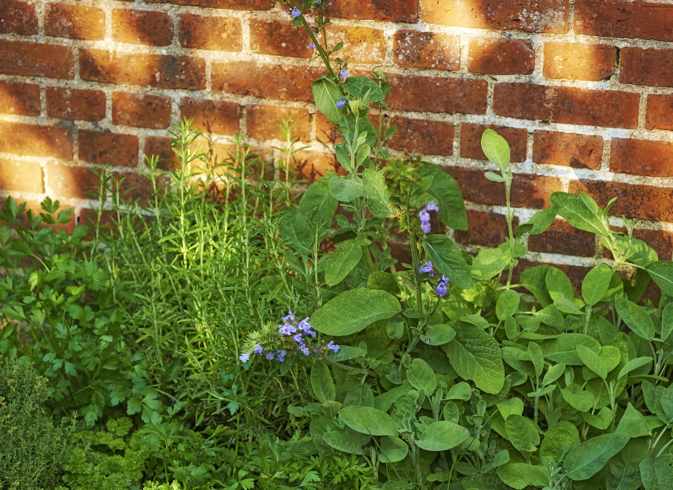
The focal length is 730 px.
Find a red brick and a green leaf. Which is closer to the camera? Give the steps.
Red brick: pixel (567, 104), depth ≈ 108.0 cm
Green leaf: pixel (354, 311), depth ≈ 93.3 cm
Compare the depths: 93.3 < 108.0
Answer: green leaf
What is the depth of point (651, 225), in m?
1.096
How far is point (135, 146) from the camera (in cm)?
118.8
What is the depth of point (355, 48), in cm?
110.9
